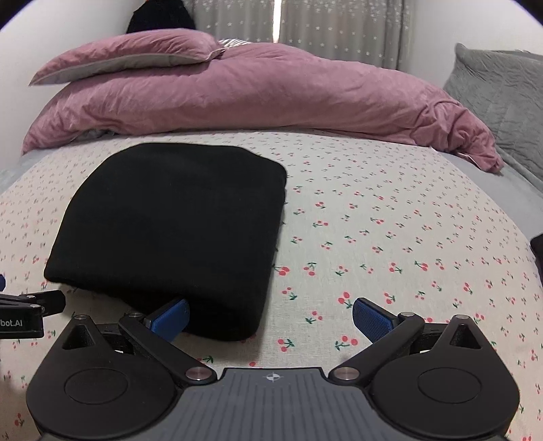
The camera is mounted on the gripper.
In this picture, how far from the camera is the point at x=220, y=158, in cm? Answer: 29.3 cm
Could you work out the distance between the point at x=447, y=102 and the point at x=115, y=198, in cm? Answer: 92.6 cm
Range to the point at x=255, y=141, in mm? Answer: 510 mm
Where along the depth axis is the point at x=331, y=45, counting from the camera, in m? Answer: 1.715 m
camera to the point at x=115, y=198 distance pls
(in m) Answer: 0.204 m
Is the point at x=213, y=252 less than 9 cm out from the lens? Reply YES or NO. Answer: NO
